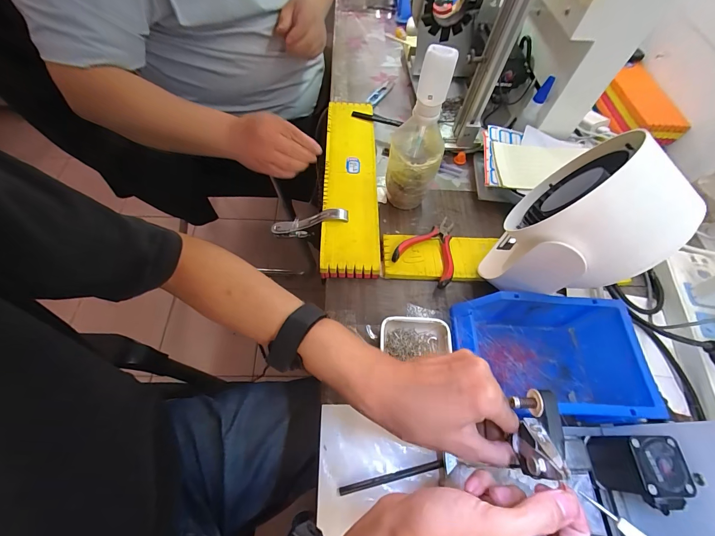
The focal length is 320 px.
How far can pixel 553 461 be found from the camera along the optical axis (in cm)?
21.7

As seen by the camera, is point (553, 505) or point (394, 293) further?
point (394, 293)

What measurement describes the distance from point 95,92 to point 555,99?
665 millimetres

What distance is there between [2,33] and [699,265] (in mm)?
1083

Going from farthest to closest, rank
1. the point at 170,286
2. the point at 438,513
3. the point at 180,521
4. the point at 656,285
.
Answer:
the point at 656,285 → the point at 180,521 → the point at 170,286 → the point at 438,513

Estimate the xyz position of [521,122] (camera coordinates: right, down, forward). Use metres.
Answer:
(0.277, -0.246, 0.539)

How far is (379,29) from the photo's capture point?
0.823 metres

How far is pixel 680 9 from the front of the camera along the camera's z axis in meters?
0.504

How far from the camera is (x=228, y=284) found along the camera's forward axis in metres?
0.300

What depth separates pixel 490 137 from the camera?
51.5 centimetres

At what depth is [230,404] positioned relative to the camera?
17.91 inches

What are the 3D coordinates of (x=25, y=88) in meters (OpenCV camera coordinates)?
(-0.568, -0.308, 0.549)

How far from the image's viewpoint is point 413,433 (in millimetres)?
248

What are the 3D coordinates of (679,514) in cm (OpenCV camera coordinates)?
(26.9, 20.6, 26.8)

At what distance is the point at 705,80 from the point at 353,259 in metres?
0.645

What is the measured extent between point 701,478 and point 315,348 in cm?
31.9

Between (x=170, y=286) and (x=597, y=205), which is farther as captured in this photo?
(x=170, y=286)

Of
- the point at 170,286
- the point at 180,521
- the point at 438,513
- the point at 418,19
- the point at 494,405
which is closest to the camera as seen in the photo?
the point at 438,513

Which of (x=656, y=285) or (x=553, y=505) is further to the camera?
(x=656, y=285)

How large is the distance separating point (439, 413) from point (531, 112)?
0.508 metres

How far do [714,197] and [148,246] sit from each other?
0.722 m

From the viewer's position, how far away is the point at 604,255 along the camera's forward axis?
29.9 centimetres

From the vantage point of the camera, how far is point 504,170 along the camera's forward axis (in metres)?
0.551
